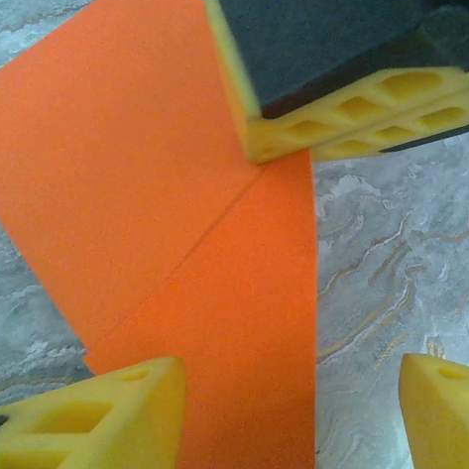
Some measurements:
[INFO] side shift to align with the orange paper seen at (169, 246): left: 4 cm
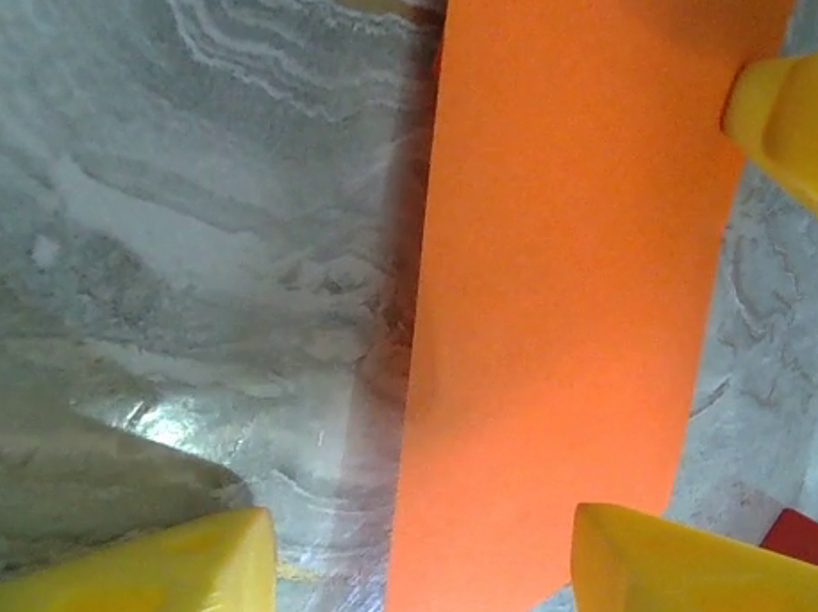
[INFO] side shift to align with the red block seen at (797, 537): right: 16 cm
